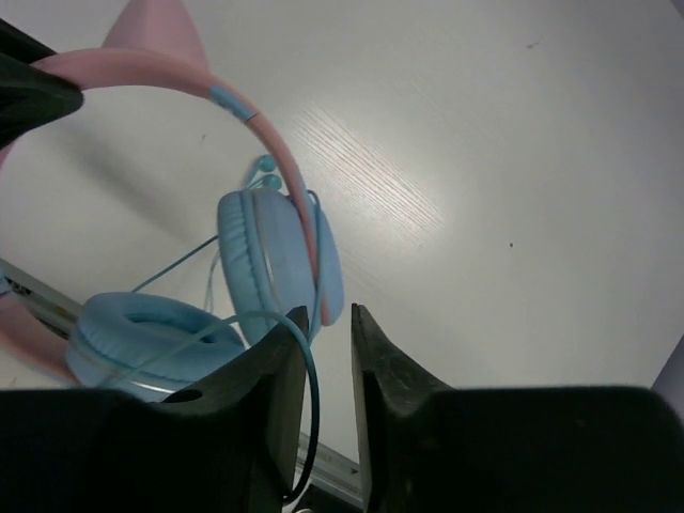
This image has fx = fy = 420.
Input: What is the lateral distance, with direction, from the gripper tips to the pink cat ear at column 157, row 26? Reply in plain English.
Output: For the pink cat ear at column 157, row 26: 3 inches to the left.
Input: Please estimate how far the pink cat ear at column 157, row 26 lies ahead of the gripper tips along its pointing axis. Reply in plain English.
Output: About 5 inches.
